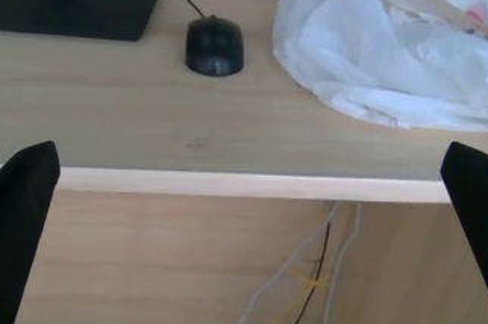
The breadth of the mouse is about 1.9 inches.
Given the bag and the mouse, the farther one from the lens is the mouse.
